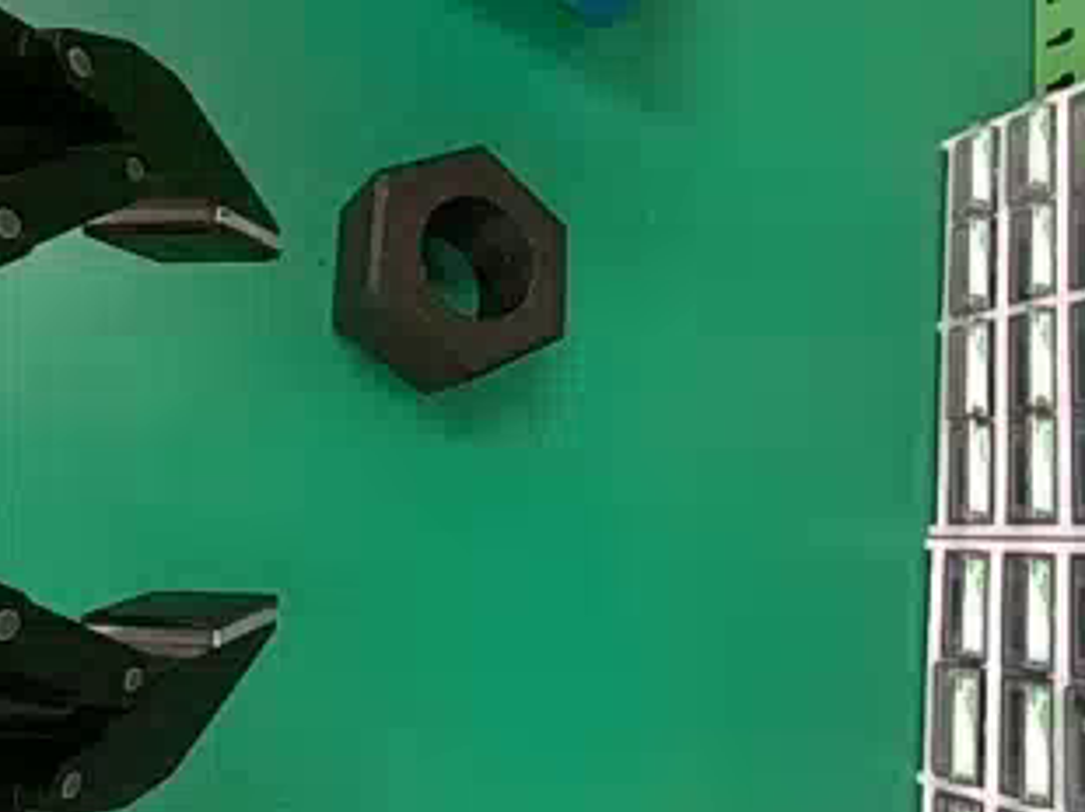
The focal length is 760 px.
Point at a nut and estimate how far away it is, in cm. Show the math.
Location: (390, 292)
Endpoints: (449, 152), (449, 386)
Apparent span = 386 - 152 = 234 px
Physical span ≈ 9.2 cm
Depth = focal length * physical span / apparent span = 760 * 9.2 / 234 = 29.9 cm
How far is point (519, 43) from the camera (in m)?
0.385
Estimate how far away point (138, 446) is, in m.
0.268
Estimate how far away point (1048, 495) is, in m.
0.494
